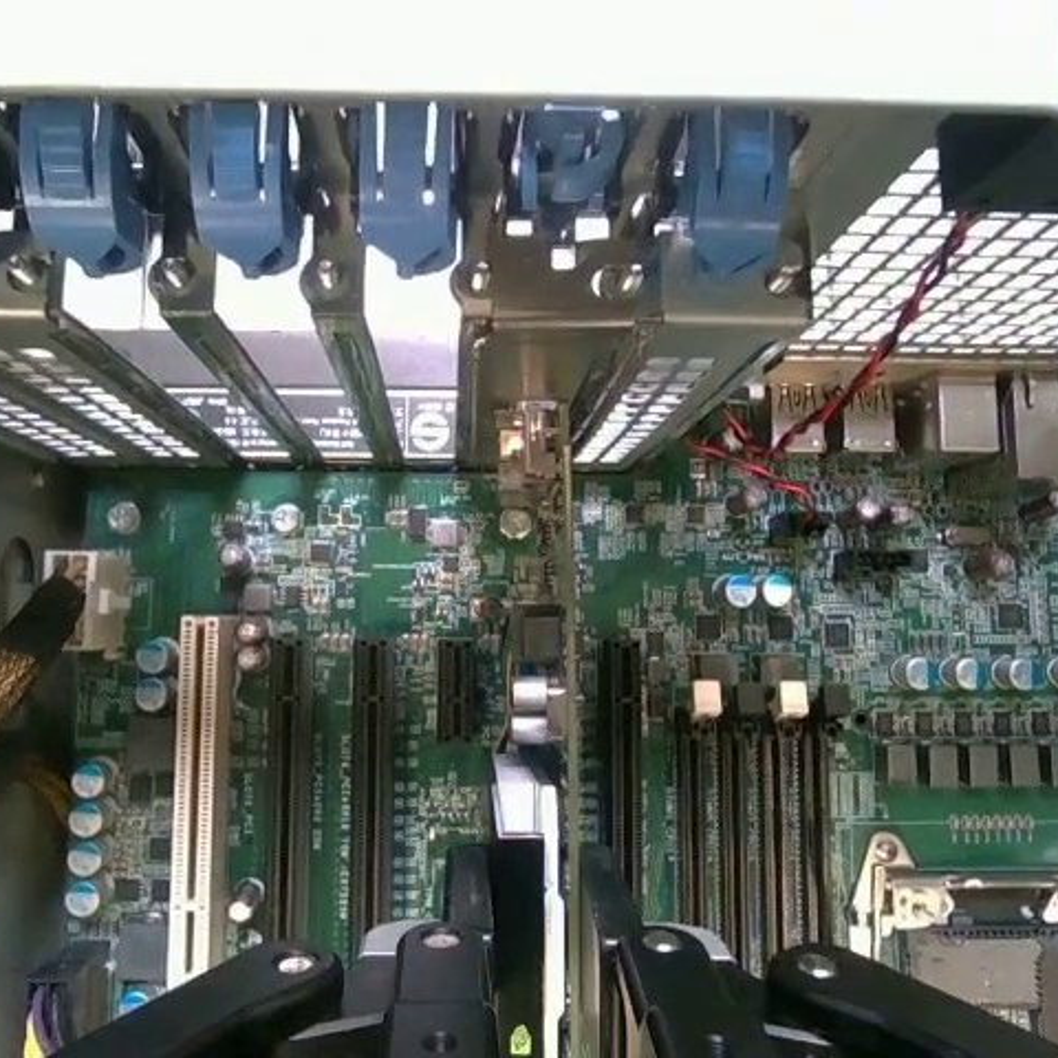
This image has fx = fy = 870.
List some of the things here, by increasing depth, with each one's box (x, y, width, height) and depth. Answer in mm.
- blue plastic latch: [357, 104, 101, 174], 101 mm
- blue plastic latch: [18, 99, 130, 179], 102 mm
- blue plastic latch: [677, 108, 117, 172], 102 mm
- blue plastic latch: [187, 101, 115, 177], 103 mm
- white PCI slot: [168, 615, 68, 372], 203 mm
- cylindrical capacitor: [64, 871, 48, 48], 205 mm
- cylindrical capacitor: [66, 838, 42, 39], 206 mm
- cylindrical capacitor: [66, 798, 51, 40], 208 mm
- cylindrical capacitor: [227, 877, 37, 49], 210 mm
- cylindrical capacitor: [134, 677, 42, 37], 213 mm
- cylindrical capacitor: [939, 655, 42, 37], 214 mm
- cylindrical capacitor: [890, 655, 40, 37], 215 mm
- cylindrical capacitor: [134, 637, 45, 40], 215 mm
- black PCIe slot: [267, 637, 46, 302], 216 mm
- cylindrical capacitor: [990, 655, 46, 37], 216 mm
- black PCIe slot: [348, 639, 47, 304], 218 mm

